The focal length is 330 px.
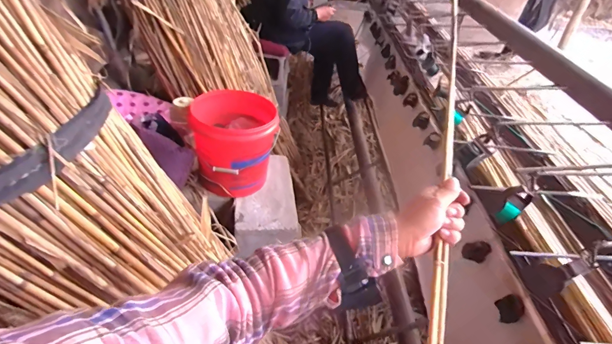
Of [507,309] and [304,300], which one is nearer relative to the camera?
[304,300]

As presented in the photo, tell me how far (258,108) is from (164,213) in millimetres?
591

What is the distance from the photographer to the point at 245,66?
1647 mm

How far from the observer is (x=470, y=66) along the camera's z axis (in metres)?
1.255

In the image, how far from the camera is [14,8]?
16.96 inches

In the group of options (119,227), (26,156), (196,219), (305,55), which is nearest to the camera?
(26,156)

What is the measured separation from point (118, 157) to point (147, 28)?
26.27 inches

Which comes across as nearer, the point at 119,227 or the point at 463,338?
the point at 119,227

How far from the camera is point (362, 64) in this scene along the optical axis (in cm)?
262.4

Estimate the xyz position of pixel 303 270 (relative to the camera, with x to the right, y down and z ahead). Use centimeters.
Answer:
(-0.2, 11.1, 37.2)

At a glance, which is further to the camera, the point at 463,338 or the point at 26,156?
the point at 463,338

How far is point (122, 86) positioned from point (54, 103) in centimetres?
91.2

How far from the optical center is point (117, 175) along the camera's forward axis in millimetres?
527

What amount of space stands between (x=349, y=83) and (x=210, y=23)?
1.335 metres

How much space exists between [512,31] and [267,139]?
960 millimetres

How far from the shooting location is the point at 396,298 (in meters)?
1.427

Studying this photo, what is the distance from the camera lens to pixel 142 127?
3.179 feet

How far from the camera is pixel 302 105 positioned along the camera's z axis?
264.4cm

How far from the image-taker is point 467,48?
4.026 feet

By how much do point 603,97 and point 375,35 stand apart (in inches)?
60.48

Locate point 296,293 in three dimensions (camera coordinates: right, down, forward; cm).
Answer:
(-1.1, 13.3, 36.2)

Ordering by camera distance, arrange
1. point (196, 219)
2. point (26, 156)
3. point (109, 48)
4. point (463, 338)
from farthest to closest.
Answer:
point (109, 48) > point (463, 338) > point (196, 219) > point (26, 156)

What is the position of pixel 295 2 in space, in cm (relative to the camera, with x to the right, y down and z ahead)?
(-5.4, -84.5, 164.1)
